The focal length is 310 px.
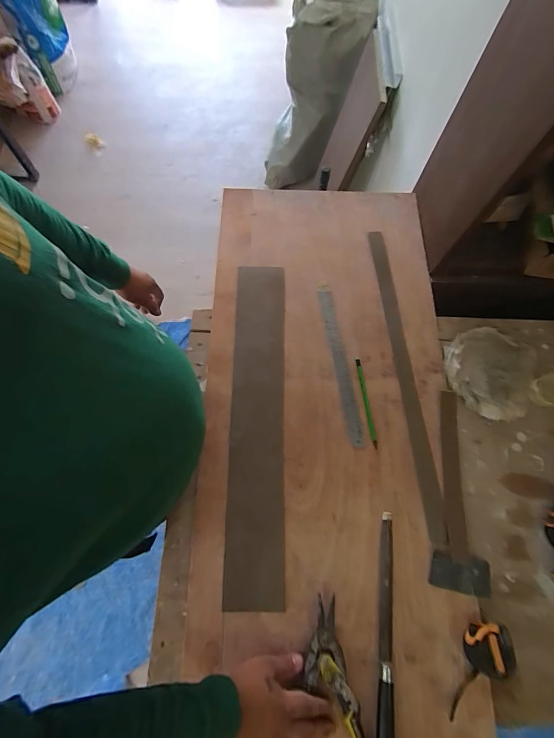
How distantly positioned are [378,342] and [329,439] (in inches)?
8.70

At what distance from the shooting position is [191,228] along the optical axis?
64.99 inches

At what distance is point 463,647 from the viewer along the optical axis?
0.473 m

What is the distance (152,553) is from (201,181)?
6.024 ft

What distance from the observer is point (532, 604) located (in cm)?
50.0

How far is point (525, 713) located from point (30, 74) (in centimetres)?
296.0

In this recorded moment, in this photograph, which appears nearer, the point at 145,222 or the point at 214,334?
the point at 214,334

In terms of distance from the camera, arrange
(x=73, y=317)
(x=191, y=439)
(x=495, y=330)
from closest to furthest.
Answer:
(x=73, y=317) → (x=191, y=439) → (x=495, y=330)

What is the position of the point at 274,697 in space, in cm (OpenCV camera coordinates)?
(-0.3, 43.1, 40.9)

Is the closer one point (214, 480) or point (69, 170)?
point (214, 480)

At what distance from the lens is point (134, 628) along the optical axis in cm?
112.5

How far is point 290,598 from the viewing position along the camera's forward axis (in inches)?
19.34

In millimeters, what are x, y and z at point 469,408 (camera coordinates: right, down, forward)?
(365, 75, 592)

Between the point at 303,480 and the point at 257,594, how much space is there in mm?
187

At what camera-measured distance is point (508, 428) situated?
583mm

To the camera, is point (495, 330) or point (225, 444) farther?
point (495, 330)

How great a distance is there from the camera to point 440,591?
1.627 feet

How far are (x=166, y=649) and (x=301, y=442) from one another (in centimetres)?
37.9

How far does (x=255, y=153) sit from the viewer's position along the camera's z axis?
5.689 ft

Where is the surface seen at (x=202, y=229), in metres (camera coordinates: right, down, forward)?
(-0.392, -0.729, 1.633)

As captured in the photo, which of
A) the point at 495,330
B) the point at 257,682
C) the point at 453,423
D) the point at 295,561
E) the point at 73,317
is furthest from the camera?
the point at 495,330

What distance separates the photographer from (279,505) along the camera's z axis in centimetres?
53.7

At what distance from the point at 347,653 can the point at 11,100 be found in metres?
2.650
